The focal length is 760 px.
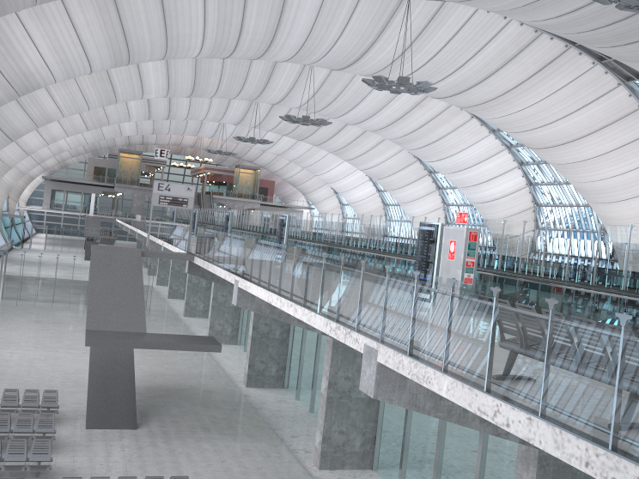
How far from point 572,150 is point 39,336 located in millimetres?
35367

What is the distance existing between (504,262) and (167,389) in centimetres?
1459

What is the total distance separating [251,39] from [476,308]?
38.0m

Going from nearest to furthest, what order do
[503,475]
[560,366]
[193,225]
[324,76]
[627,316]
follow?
[627,316] → [560,366] → [503,475] → [193,225] → [324,76]

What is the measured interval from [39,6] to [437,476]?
2985cm

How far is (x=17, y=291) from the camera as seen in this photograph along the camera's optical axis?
46133 millimetres

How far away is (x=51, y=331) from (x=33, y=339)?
2.58 meters

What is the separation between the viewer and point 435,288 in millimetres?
8879

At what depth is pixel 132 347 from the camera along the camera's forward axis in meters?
20.9

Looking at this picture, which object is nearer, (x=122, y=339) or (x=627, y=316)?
(x=627, y=316)

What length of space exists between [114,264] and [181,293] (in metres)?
33.6

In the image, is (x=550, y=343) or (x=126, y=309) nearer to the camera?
(x=550, y=343)

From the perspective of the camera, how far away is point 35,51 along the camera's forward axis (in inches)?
1542

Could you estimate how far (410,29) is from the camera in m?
42.9

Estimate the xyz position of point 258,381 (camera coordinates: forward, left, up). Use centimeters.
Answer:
(3051, 242, -564)

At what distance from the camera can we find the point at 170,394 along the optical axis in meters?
27.6

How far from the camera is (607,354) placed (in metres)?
5.84

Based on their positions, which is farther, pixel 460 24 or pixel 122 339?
pixel 460 24

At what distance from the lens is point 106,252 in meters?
26.9

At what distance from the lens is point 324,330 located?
12.8 meters

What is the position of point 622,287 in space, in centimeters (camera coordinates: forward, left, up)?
(1486, -603, -95)

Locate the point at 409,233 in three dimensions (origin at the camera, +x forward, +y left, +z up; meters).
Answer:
(25.17, -2.98, 0.21)

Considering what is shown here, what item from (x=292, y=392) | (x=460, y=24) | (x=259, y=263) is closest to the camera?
(x=259, y=263)
